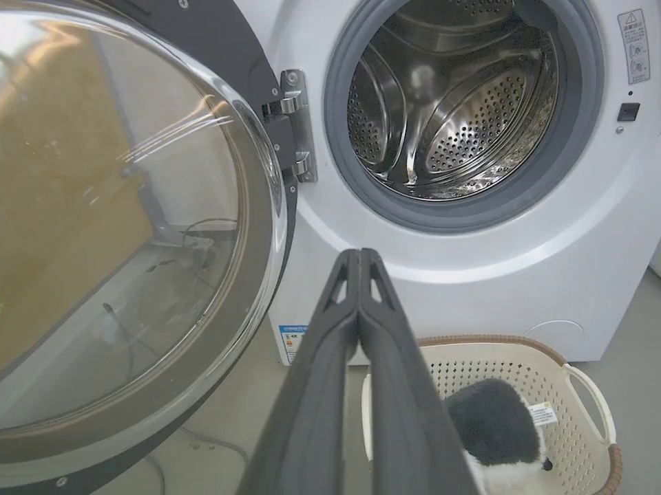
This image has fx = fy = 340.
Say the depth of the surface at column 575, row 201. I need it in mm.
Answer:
approximately 431 millimetres
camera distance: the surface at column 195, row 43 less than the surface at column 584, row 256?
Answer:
yes
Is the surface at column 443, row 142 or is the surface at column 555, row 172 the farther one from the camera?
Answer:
the surface at column 443, row 142
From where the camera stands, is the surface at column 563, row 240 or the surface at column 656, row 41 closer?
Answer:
the surface at column 656, row 41
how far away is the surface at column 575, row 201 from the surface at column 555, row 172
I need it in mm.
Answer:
approximately 59 millimetres
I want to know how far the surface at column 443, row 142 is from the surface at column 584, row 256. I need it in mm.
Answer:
approximately 415 millimetres
